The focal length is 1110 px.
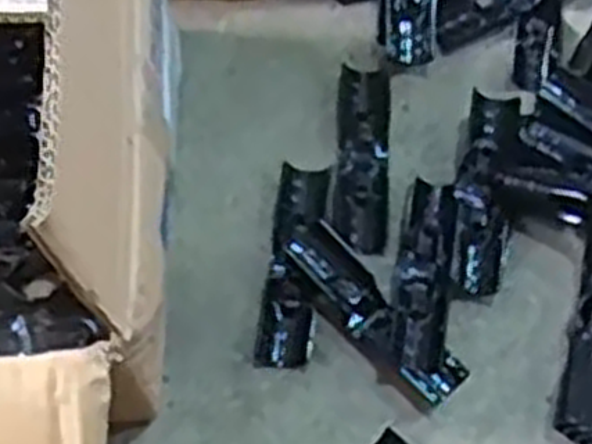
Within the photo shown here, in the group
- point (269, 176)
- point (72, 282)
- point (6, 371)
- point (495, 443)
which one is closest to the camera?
point (72, 282)

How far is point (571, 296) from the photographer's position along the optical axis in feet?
2.174

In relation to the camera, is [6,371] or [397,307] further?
[397,307]

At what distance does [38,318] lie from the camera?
0.638 m

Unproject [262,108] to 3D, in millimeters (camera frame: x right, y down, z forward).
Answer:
(-21, -73, 726)

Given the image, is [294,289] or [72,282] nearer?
[72,282]

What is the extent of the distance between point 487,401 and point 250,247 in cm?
17.1

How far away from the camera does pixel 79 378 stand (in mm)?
516

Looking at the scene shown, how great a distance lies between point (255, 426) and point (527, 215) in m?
0.210

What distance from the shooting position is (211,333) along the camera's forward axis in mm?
660

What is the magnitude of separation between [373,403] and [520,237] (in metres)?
0.137

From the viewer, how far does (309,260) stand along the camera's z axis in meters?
0.671

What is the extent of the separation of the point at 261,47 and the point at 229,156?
0.267 ft

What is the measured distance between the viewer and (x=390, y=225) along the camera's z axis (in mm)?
677

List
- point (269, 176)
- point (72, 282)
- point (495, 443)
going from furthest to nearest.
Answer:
1. point (269, 176)
2. point (495, 443)
3. point (72, 282)

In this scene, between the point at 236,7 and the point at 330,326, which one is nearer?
the point at 330,326

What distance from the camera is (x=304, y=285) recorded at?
2.181ft

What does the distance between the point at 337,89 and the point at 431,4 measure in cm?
8.6

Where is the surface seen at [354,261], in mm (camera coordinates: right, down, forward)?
(35, 24, 667)

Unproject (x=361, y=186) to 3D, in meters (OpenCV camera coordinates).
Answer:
(0.040, -0.022, 0.689)

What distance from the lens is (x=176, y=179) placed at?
710mm

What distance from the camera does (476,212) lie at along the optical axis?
67.2cm
